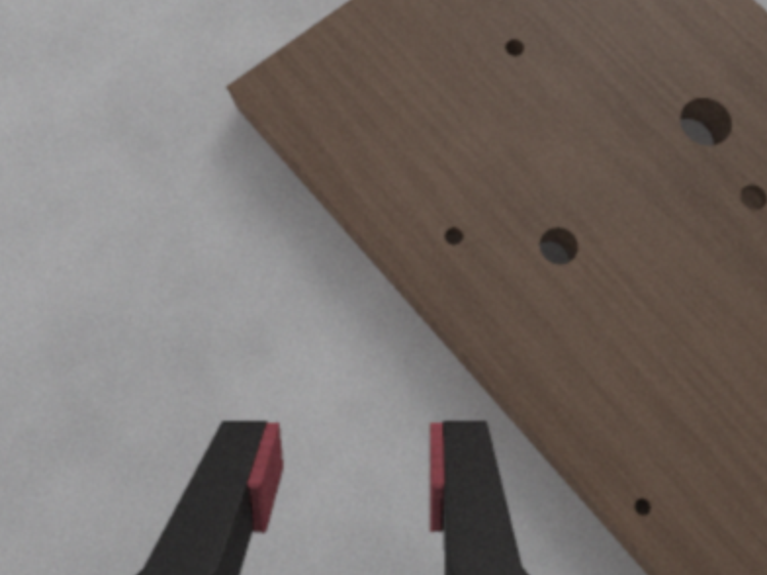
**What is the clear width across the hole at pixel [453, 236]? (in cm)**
0.5

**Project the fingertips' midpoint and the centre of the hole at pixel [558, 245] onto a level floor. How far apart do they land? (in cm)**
7.1

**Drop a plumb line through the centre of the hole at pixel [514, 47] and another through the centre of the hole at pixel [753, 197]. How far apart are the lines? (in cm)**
8.0

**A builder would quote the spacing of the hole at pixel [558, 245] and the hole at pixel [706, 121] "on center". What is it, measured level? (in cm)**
5.8

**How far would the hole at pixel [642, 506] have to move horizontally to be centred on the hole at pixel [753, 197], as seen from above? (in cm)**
9.0

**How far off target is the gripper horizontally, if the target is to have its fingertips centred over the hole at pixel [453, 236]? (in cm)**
5.8

